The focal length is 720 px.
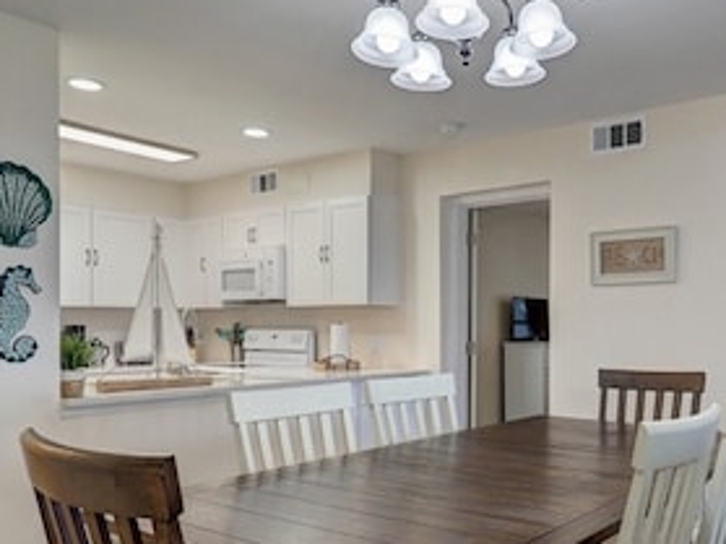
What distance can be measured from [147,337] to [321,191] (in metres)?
1.95

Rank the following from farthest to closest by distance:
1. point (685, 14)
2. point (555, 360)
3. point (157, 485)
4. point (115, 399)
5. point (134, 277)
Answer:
point (134, 277)
point (555, 360)
point (115, 399)
point (685, 14)
point (157, 485)

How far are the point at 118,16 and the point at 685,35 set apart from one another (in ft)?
7.59

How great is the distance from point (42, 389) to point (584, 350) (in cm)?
284

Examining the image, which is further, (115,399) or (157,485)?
(115,399)

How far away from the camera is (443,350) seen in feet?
16.3

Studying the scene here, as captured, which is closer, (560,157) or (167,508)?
(167,508)

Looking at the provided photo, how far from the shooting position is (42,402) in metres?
3.16

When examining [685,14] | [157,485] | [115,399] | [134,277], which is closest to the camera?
[157,485]

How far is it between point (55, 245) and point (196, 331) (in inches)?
137

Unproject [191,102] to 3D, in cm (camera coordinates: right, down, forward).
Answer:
(-89, -89, 422)

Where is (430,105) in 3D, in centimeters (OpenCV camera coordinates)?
(41, -91, 413)

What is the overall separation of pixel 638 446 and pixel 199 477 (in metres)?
2.81

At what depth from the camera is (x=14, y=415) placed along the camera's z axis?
10.2 ft

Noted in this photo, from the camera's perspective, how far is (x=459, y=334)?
5.06m

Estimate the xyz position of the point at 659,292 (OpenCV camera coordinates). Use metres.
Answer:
(1.70, 0.12, 3.89)

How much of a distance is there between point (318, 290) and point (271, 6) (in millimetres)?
2610

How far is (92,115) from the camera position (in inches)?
179

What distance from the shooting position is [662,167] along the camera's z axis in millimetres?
3949

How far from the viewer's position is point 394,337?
5.27 metres

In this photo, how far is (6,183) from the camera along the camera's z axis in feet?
10.3

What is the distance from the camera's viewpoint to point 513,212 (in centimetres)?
629

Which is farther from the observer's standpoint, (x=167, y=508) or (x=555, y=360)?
(x=555, y=360)
